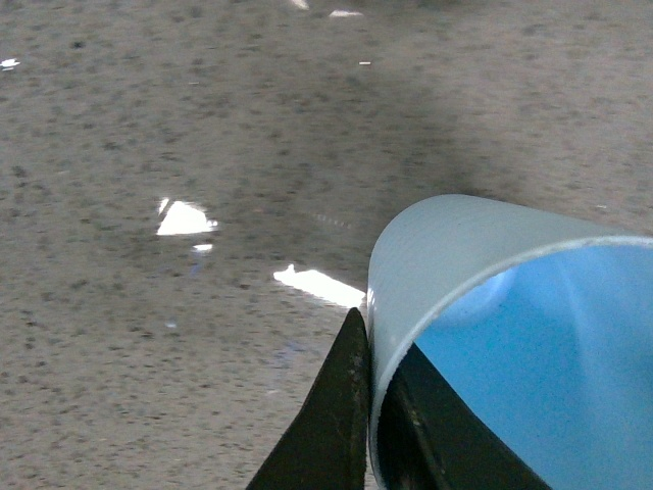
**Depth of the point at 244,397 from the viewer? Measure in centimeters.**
16.8 cm

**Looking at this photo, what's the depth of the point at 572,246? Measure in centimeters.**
6.4 cm

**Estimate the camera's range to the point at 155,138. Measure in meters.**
0.137 m

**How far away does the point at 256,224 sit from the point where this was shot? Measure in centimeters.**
15.0 cm

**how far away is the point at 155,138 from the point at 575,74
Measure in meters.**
0.159 m

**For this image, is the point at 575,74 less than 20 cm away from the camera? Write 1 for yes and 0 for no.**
1

